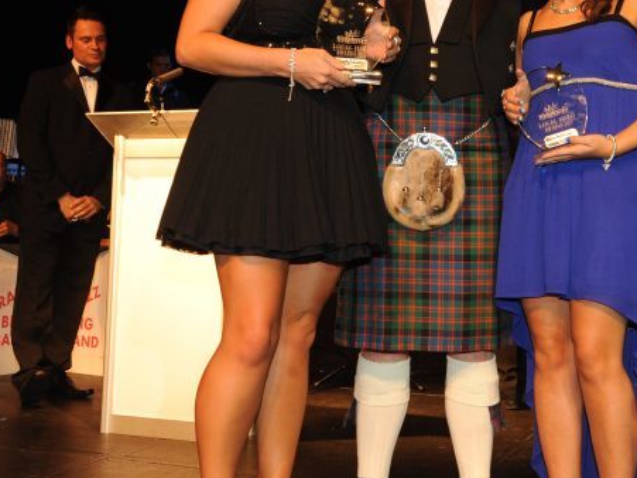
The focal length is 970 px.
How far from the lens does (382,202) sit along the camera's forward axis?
208 centimetres

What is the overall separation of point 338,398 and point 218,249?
123 inches

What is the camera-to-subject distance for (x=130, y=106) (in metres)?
4.77

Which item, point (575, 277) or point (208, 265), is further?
point (208, 265)

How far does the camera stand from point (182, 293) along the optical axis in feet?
12.3

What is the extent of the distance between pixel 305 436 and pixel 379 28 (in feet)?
7.83

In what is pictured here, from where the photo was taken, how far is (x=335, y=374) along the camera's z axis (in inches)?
208

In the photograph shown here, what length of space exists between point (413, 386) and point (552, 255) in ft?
10.4

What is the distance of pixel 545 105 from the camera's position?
83.1 inches

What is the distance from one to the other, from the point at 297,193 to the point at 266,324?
0.27 meters

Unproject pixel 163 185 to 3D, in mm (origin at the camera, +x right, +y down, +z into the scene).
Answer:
(-588, -206, 3782)

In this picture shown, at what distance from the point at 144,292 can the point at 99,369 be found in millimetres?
1917

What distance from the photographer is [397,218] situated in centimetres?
224

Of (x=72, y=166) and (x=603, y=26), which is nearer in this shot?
(x=603, y=26)

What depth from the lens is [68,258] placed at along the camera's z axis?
4.90 m

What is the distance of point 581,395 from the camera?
7.17 feet

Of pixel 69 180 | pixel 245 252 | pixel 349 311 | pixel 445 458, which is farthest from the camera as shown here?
pixel 69 180

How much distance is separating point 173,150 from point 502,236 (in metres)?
1.85

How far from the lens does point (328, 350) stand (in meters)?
5.40

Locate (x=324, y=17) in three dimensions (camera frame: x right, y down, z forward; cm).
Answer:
(1, -43, 188)

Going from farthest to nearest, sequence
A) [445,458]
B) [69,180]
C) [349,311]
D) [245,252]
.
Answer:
[69,180], [445,458], [349,311], [245,252]

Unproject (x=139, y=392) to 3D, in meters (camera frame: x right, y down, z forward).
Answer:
(-0.67, 0.58, 3.84)
